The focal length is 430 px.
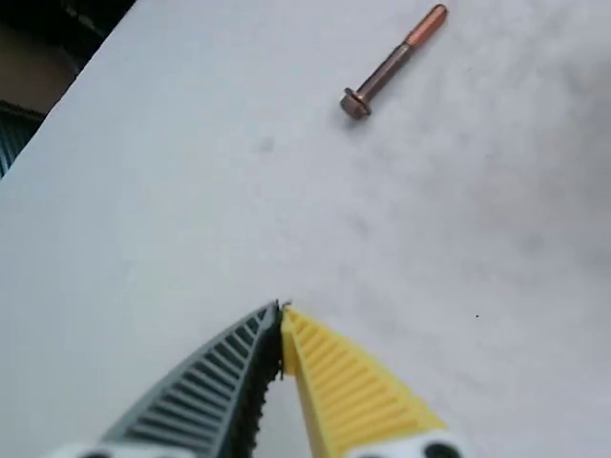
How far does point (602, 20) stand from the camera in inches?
7.86

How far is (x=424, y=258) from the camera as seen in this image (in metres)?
0.21

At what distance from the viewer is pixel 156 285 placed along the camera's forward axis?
0.983ft

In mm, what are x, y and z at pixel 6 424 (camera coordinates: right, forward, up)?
(-249, 354, -161)

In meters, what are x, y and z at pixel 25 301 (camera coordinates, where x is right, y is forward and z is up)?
(-0.243, 0.372, -0.061)

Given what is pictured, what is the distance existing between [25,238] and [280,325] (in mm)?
366

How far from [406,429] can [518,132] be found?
17.2 centimetres

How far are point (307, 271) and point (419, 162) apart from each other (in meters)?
0.09

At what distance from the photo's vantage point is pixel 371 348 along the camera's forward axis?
0.715 feet

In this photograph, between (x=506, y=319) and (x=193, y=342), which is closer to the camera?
(x=506, y=319)

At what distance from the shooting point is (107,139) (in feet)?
1.18

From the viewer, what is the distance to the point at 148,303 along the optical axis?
0.984 feet

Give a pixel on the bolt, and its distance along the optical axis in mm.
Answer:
(393, 64), 238 mm

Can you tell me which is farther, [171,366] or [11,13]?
[11,13]

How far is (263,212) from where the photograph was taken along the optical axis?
0.27 meters

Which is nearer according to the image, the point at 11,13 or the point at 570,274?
the point at 570,274

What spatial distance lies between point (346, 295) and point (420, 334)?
4.3cm

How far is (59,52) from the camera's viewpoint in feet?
3.75
